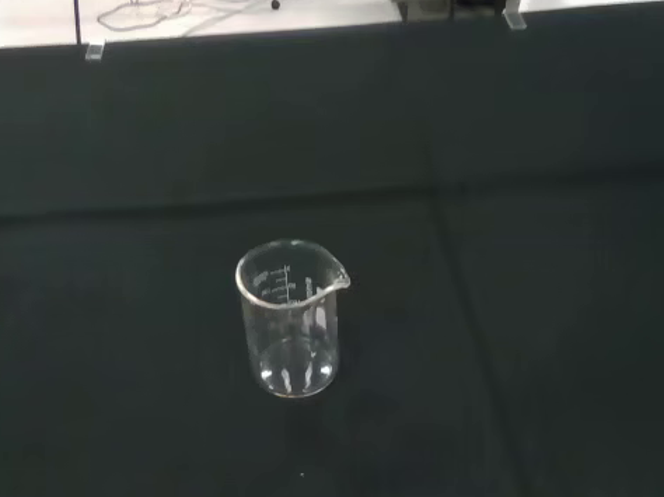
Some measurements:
I'd like to know which is nearer the camera: the spot at pixel (321, 153) or the spot at pixel (654, 468). Answer in a sentence.
=> The spot at pixel (654, 468) is closer.
Would you say the spot at pixel (251, 431) sits under 120cm away from the camera? True or false?
=> True.
Which has the lower depth value, the spot at pixel (308, 16) or the spot at pixel (377, 158)? Answer in a sentence.
=> It looks like the spot at pixel (377, 158) is nearer.
Measure the straight-line distance from the spot at pixel (7, 35) to the spot at pixel (308, 16). Tell me briefly.
=> Around 92.1cm, point to point.
Tell me the distance from the camera to the spot at pixel (28, 321). Answer in a sentence.
=> It's 66.4cm away.
Tell me the distance from the viewpoint to the spot at pixel (7, 35). Answer in a sentence.
=> It's roughly 261.3cm from the lens.
The spot at pixel (654, 468) is how far from the spot at pixel (28, 321)? Answer in a sentence.
=> I get 46.3cm.
